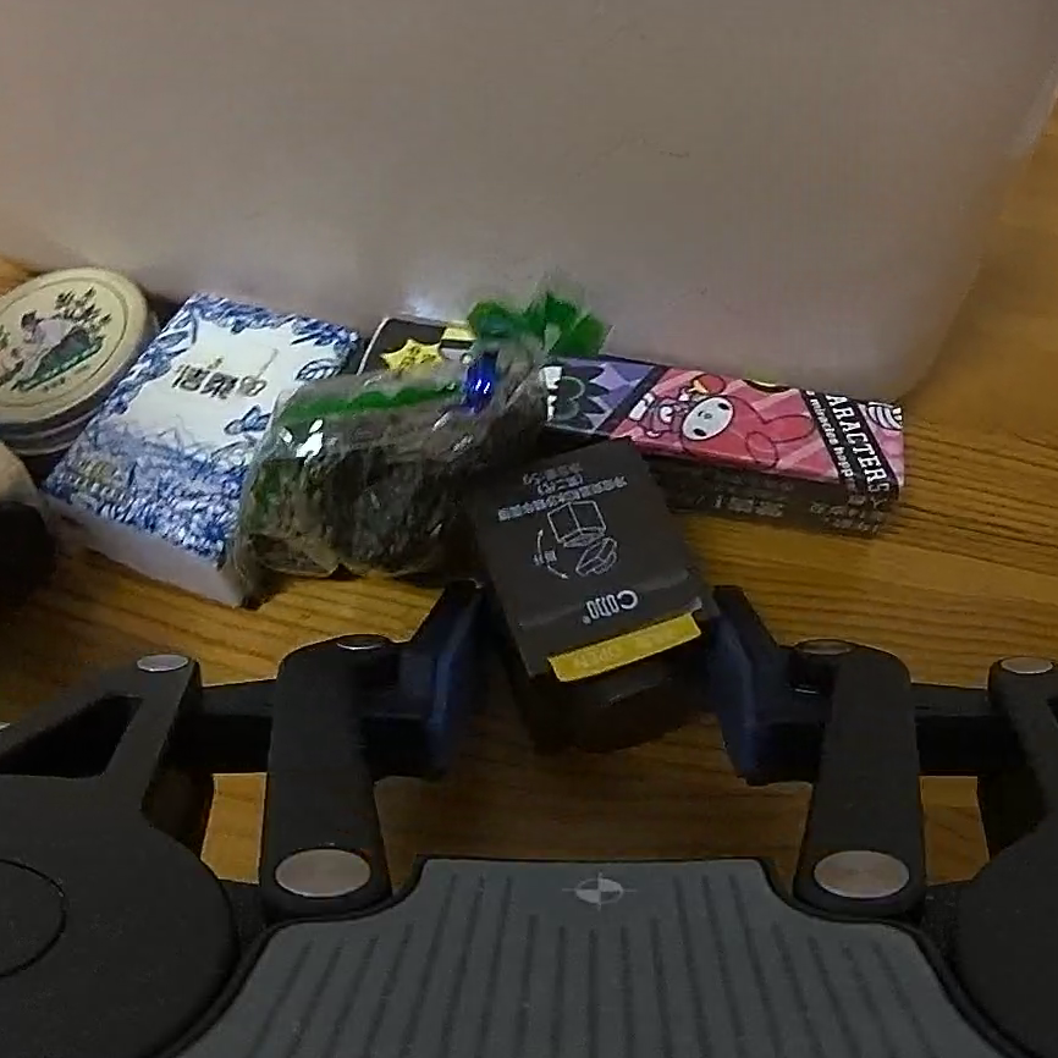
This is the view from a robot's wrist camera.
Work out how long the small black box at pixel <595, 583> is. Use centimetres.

4.6cm

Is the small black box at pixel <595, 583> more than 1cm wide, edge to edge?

yes

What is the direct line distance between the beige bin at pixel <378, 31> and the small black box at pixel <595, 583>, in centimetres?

9.4cm

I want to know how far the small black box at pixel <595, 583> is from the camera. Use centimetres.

12.7cm

